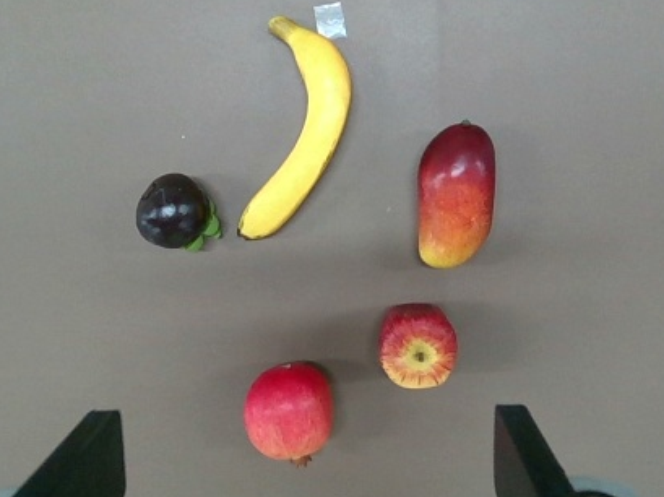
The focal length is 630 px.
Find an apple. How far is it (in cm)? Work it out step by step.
Position in the image: (418, 345)
Opposite edges: (418, 304), (418, 388)
Size in pixels = 388 - 304 = 84 px
Real size ≈ 6.8 cm
Depth = focal length * real size / size in pixels = 630 * 6.8 / 84 = 51.0 cm
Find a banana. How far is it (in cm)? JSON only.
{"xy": [327, 117], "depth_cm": 51.7}
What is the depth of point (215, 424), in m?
0.581
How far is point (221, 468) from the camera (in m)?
0.586
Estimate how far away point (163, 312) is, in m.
0.570
